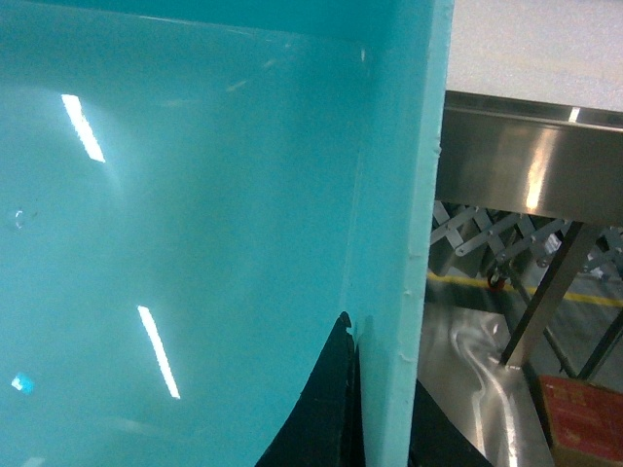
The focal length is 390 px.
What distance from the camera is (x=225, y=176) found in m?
0.17

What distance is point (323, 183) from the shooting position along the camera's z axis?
0.17 meters

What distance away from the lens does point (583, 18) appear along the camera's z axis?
35.6 centimetres

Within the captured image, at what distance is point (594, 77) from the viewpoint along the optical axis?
306 mm

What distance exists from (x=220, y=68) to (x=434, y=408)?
0.16 meters

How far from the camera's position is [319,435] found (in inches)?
2.47

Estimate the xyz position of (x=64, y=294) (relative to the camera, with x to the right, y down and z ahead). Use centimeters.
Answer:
(-10.6, 2.2, 16.3)

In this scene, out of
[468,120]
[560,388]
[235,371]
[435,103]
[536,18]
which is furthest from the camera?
[560,388]

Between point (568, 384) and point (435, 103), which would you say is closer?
point (435, 103)

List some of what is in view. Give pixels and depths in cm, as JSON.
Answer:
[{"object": "red box", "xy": [584, 417], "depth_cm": 94.6}]

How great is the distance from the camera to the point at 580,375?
1.23 m

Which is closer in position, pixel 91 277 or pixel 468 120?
pixel 91 277

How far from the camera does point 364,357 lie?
0.270 feet

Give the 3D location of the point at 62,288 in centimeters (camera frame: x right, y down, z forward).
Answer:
(-10.7, 2.0, 16.4)

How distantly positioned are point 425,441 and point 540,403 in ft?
3.75

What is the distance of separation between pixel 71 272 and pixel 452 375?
94.7cm

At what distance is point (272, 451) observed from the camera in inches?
2.37

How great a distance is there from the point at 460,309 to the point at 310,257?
3.445ft
